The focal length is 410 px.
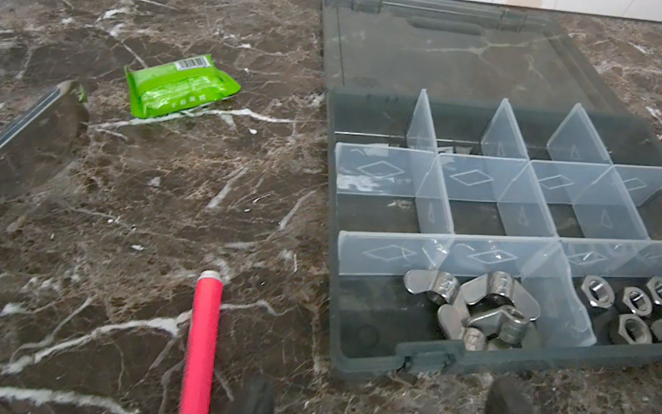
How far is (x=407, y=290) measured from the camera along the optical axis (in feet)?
0.96

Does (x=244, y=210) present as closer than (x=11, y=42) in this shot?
Yes

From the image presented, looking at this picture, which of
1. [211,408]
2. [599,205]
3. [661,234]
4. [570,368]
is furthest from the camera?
[661,234]

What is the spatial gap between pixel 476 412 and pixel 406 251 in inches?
4.03

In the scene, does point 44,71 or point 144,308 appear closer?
point 144,308

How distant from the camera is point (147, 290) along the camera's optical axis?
281 mm

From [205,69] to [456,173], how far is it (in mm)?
223

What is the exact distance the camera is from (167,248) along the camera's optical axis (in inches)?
11.68

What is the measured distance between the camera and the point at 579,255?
275 millimetres

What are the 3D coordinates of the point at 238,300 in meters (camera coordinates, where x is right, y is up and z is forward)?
(-0.058, -0.055, 0.282)

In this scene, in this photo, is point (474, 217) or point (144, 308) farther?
point (474, 217)

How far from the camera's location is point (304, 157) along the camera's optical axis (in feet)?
1.14

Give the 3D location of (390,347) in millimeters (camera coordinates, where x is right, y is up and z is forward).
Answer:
(40, -84, 273)

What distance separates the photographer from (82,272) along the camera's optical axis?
28.3 centimetres

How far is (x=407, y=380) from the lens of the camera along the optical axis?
0.870 ft

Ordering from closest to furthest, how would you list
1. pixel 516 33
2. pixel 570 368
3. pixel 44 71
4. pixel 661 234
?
pixel 570 368, pixel 661 234, pixel 44 71, pixel 516 33

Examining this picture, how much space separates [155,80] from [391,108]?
192 millimetres

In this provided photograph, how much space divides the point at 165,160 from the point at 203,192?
41 millimetres

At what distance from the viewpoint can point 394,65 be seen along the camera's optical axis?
1.380 ft

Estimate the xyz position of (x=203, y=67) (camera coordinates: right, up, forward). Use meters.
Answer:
(-0.107, 0.112, 0.359)

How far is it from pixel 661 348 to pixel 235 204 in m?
0.29

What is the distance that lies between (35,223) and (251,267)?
0.14 m

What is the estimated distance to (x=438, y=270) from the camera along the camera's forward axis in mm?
286
